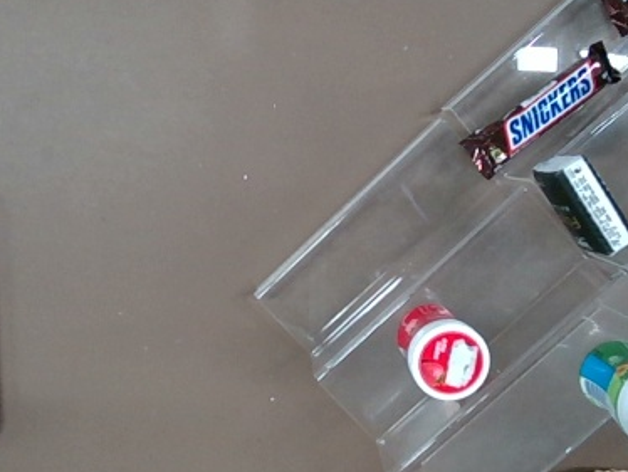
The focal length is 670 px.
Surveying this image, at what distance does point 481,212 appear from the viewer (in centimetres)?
59.7

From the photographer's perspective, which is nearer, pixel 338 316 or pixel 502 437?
pixel 502 437

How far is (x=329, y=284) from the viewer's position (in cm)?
60.4

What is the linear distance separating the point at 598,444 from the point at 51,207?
1.813 feet

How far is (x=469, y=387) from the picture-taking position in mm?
407

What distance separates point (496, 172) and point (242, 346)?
0.272 meters

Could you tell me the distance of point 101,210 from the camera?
60.3 cm

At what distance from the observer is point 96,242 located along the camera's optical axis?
60.7 centimetres

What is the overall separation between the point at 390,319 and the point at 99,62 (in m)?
0.341

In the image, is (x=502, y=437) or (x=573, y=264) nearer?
(x=502, y=437)

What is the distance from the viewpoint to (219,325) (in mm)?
612

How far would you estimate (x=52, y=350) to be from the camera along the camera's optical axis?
0.616 meters

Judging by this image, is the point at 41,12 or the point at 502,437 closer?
the point at 502,437

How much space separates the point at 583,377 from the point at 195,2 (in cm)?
43.3

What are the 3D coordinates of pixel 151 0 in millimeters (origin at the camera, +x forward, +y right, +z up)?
(585, -140, 202)

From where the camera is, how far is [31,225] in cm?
60.5

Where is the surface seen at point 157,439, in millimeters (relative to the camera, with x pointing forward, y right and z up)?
(624, -149, -194)

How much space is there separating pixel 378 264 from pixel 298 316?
87 millimetres

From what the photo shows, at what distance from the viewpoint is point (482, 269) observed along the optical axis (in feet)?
1.971

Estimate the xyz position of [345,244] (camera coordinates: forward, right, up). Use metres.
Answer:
(0.599, 0.028, -0.008)

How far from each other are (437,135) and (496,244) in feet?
0.364
